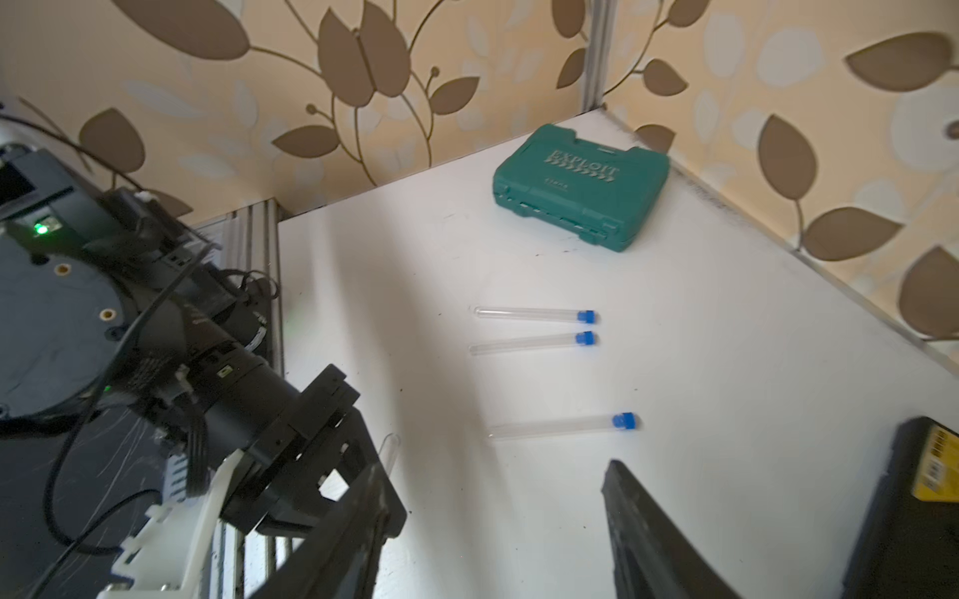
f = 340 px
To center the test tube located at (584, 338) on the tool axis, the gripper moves 12.2 cm right and 15.3 cm down.
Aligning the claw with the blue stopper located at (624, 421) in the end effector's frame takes 14.8 cm right and 19.5 cm down.
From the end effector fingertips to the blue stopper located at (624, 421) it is 32.3 cm.
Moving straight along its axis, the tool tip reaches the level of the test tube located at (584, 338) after 30.1 cm.
